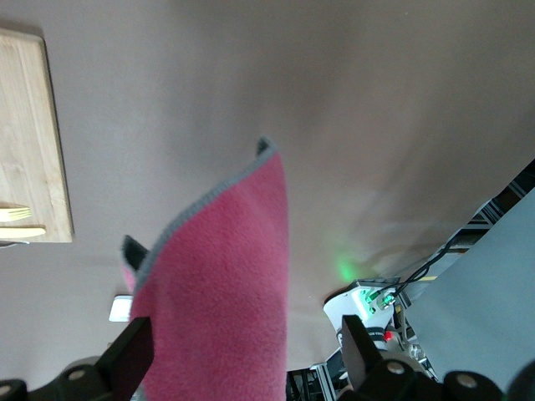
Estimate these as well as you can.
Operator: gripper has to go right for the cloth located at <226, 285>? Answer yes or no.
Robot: no
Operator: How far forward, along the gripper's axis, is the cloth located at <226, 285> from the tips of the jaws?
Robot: 7 millimetres
